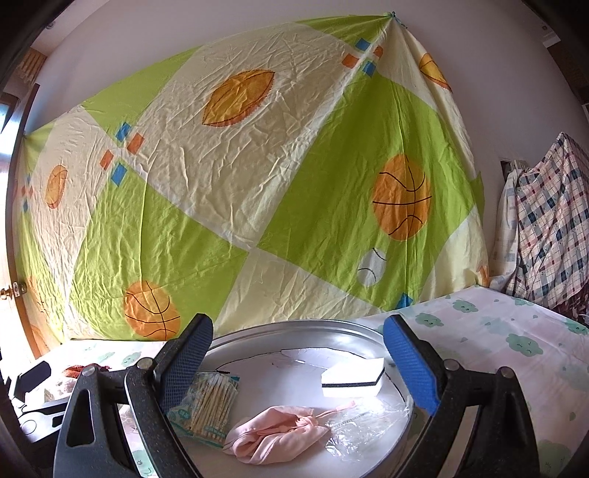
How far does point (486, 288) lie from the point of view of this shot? 37.0 cm
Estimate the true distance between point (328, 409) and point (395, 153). 42.8 cm
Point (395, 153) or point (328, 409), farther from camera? Point (395, 153)
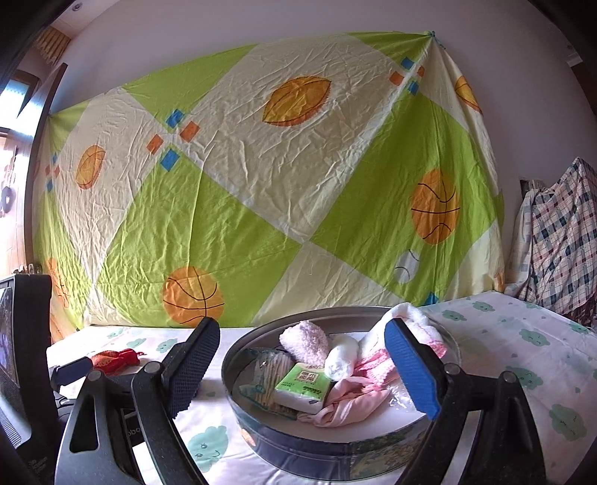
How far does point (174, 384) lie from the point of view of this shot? 6.5 cm
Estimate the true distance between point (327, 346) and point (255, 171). 32.2 cm
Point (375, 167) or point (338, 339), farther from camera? Point (375, 167)
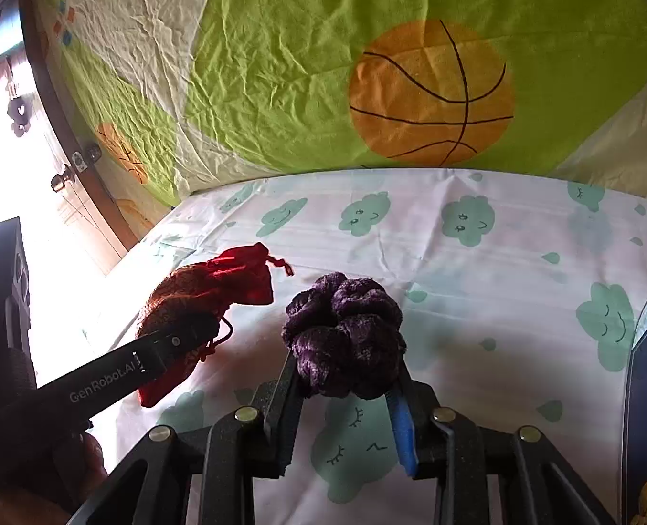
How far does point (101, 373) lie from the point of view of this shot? 7.8 cm
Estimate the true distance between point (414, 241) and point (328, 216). 9.6 cm
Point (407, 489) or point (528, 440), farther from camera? Point (407, 489)
